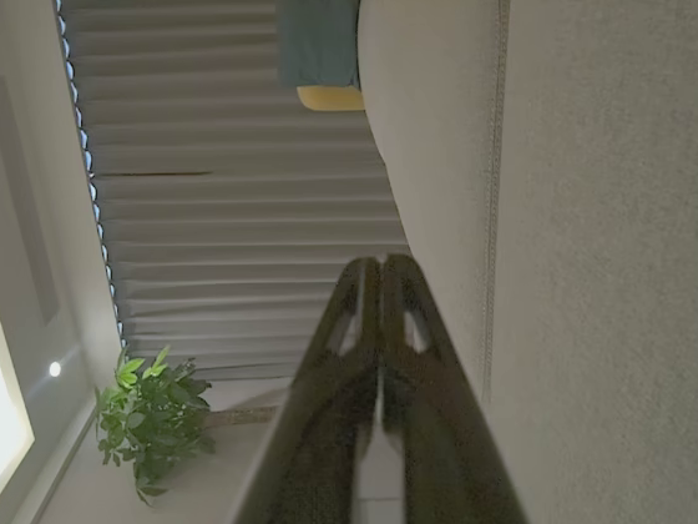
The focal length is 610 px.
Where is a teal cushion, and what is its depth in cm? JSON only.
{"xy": [305, 63], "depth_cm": 282.2}
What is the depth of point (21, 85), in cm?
371.7
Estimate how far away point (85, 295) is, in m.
4.224
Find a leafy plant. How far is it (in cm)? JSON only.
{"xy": [151, 406], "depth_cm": 353.6}
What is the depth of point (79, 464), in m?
3.680
